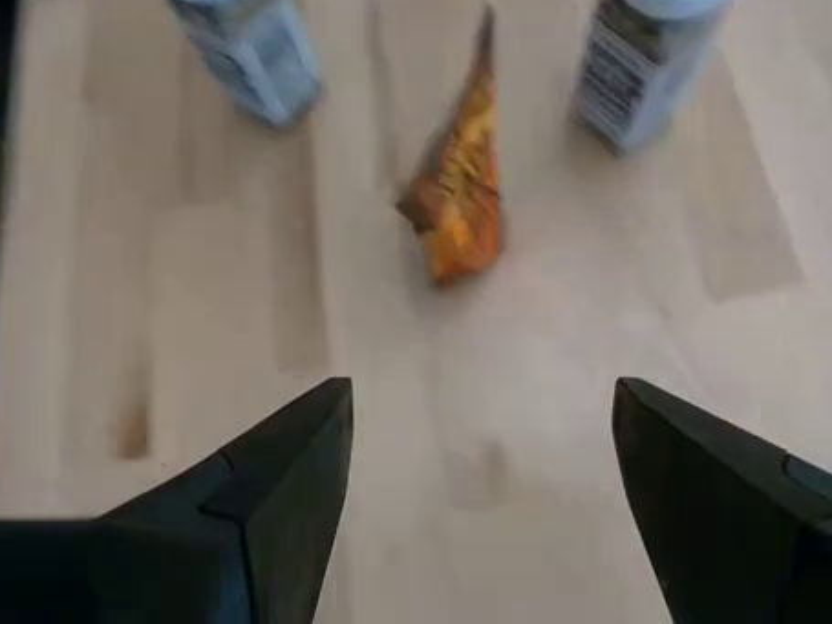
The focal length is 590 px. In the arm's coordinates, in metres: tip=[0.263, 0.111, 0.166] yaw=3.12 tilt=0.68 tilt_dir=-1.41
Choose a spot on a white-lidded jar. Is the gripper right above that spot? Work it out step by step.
White-lidded jar: at (231, 0)
Where the gripper would land: (501, 449)
Gap right in the image ≈ -0.109 m
Gap up in the image ≈ 0.183 m
Image right, in the arm's axes = (cos(yaw), sin(yaw)) = (cos(3.12), sin(3.12)) = (-1.000, 0.022)
Image up, in the arm's axes = (-sin(yaw), cos(yaw)) = (-0.022, -1.000)
Move = gap right · image right + gap up · image up = -0.109 · (-1.000, 0.022) + 0.183 · (-0.022, -1.000) = (0.105, -0.185) m
Target = tip + move = (0.263, 0.111) + (0.105, -0.185) = (0.368, -0.074) m
Length of the move = √(0.105² + (-0.185)²) = 0.213 m
Lined up (within 0.02 m)? 0.213 ≥ 0.02, so no
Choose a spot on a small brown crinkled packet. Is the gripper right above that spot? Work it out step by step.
Small brown crinkled packet: at (450, 202)
Where the gripper would land: (501, 449)
Gap right in the image ≈ -0.016 m
Gap up in the image ≈ 0.090 m
Image right, in the arm's axes = (cos(yaw), sin(yaw)) = (cos(3.12), sin(3.12)) = (-1.000, 0.022)
Image up, in the arm's axes = (-sin(yaw), cos(yaw)) = (-0.022, -1.000)
Move = gap right · image right + gap up · image up = -0.016 · (-1.000, 0.022) + 0.090 · (-0.022, -1.000) = (0.014, -0.090) m
Target = tip + move = (0.263, 0.111) + (0.014, -0.090) = (0.277, 0.021) m
Length of the move = √(0.014² + (-0.090)²) = 0.091 m
Lined up (within 0.02 m)? 0.091 ≥ 0.02, so no
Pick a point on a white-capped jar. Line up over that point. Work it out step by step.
White-capped jar: at (662, 8)
Where the gripper would land: (501, 449)
Gap right in the image ≈ 0.068 m
Gap up in the image ≈ 0.157 m
Image right, in the arm's axes = (cos(yaw), sin(yaw)) = (cos(3.12), sin(3.12)) = (-1.000, 0.022)
Image up, in the arm's axes = (-sin(yaw), cos(yaw)) = (-0.022, -1.000)
Move = gap right · image right + gap up · image up = 0.068 · (-1.000, 0.022) + 0.157 · (-0.022, -1.000) = (-0.071, -0.156) m
Target = tip + move = (0.263, 0.111) + (-0.071, -0.156) = (0.192, -0.045) m
Length of the move = √((-0.071)² + (-0.156)²) = 0.171 m
Lined up to begin with (within 0.02 m)? 0.171 ≥ 0.02, so no
